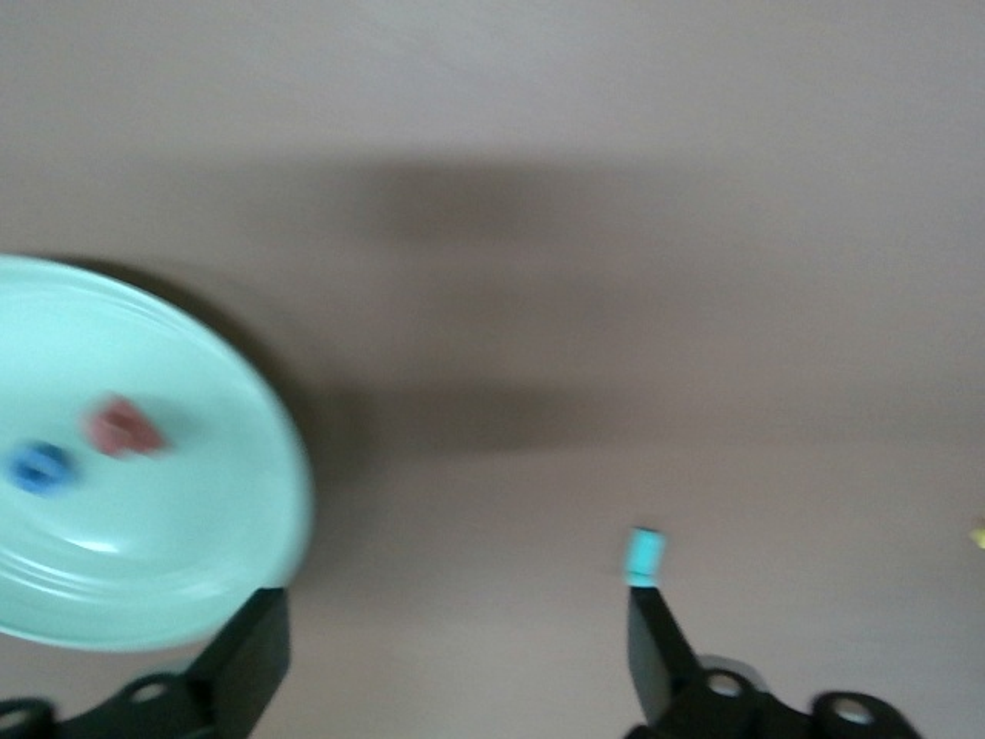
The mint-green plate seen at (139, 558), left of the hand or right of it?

Left

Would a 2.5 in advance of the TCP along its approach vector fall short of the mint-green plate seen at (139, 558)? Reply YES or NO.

YES

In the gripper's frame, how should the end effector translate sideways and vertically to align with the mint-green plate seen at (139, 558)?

Left: 6.8 in / down: 1.7 in

